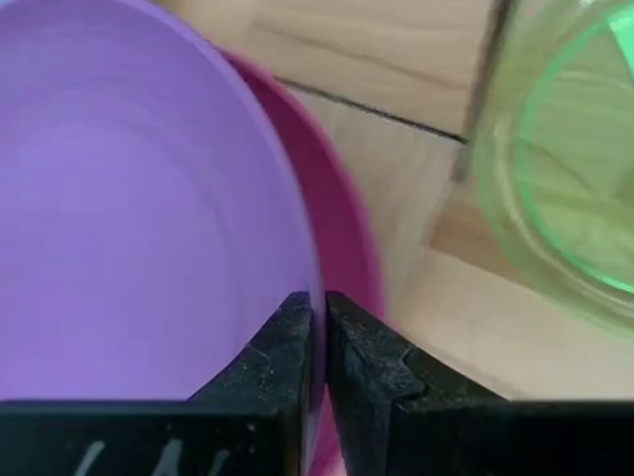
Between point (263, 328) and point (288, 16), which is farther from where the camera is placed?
point (288, 16)

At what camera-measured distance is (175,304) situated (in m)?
0.137

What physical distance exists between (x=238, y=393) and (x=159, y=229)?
0.091 meters

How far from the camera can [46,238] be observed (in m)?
0.150

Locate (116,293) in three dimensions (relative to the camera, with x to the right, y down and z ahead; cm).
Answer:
(-6.9, 1.9, 14.3)

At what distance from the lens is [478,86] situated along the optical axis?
0.198 metres

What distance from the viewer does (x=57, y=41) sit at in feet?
0.433

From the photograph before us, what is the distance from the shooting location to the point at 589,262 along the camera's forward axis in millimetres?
186

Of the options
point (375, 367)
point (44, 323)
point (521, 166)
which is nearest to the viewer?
point (375, 367)

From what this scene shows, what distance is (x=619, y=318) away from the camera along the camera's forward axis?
0.183 metres

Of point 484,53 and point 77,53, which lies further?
point 484,53

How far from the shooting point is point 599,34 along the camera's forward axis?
18.5 cm

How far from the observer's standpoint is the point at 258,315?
12.4 cm

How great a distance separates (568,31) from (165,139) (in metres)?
0.170

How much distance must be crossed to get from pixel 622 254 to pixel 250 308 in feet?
0.500

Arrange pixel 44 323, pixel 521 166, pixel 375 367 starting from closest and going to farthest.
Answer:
pixel 375 367 < pixel 44 323 < pixel 521 166

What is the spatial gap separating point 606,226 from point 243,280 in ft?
0.493

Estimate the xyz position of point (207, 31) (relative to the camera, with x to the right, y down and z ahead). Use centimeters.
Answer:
(-6.1, -11.5, 23.8)

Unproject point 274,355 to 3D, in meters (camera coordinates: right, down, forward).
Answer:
(-0.007, 0.019, 0.071)

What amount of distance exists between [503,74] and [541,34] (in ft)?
0.069

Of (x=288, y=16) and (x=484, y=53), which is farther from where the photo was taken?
(x=288, y=16)

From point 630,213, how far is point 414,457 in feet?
0.568

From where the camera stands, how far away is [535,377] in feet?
0.630
